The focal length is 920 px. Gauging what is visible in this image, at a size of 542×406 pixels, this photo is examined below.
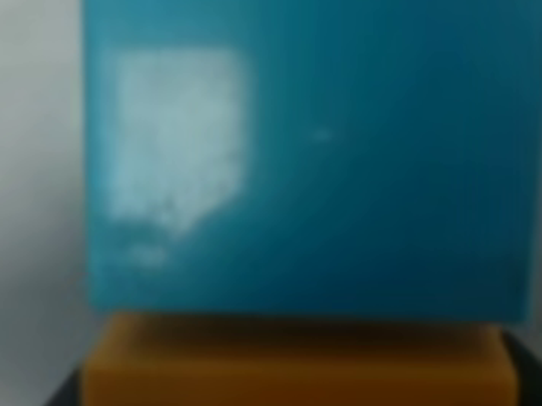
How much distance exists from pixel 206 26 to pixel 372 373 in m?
0.039

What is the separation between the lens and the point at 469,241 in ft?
0.292

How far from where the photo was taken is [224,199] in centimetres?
8.8

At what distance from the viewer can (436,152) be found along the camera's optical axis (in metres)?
0.086

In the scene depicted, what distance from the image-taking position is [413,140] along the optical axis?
0.086 metres

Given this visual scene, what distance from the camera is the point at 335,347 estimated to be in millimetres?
99

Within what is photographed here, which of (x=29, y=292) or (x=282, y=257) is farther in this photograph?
(x=29, y=292)

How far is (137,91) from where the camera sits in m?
0.086

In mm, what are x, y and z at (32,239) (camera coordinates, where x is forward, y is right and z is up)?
(141, -36, -6)

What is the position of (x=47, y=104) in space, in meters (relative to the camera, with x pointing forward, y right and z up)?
(0.136, -0.033, 0.015)

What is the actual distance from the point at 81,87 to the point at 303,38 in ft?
0.195

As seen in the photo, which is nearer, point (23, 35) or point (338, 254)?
point (338, 254)

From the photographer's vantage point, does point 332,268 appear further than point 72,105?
No

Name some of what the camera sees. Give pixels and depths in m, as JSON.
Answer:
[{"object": "blue cube", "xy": [318, 82], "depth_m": 0.085}]

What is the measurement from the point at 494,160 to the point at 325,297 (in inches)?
0.82

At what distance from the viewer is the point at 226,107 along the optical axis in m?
0.086

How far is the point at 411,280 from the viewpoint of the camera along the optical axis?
9.0 centimetres
